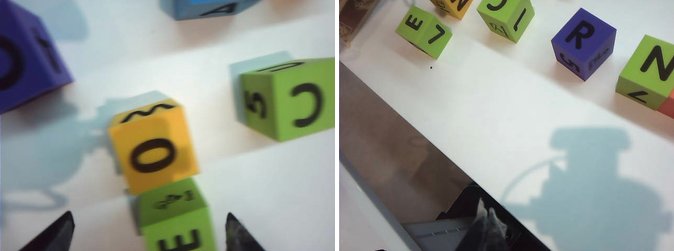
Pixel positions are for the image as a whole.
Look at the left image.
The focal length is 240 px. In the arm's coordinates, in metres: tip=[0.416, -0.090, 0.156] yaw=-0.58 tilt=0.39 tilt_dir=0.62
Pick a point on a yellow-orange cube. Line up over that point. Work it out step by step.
Yellow-orange cube: pixel (154, 149)
Where the gripper would land: (143, 168)
Gap right in the picture: about 0.007 m
Gap up in the picture: about 0.013 m
Picture right, in the arm's axes = (cos(yaw), sin(yaw)) = (cos(-0.58), sin(-0.58)) = (0.836, -0.548)
Picture up, in the arm's axes = (-sin(yaw), cos(yaw)) = (0.548, 0.836)
Move = gap right * picture right + gap up * picture up = 0.007 * (0.836, -0.548) + 0.013 * (0.548, 0.836) = (0.013, 0.007) m
Goal = tip + move = (0.416, -0.090) + (0.013, 0.007) = (0.429, -0.083) m
Distance to move = sqrt(0.013^2 + 0.007^2) = 0.015 m
Already lined up (within 0.02 m)? 0.015 < 0.02, so yes
